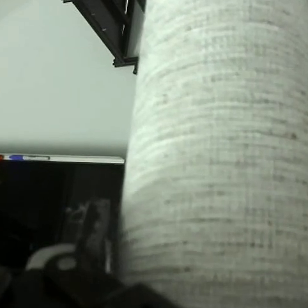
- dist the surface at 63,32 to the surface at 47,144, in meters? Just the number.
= 0.49
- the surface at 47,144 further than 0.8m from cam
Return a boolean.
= True
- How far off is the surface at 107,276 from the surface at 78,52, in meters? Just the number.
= 1.74
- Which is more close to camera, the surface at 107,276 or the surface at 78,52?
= surface at 107,276
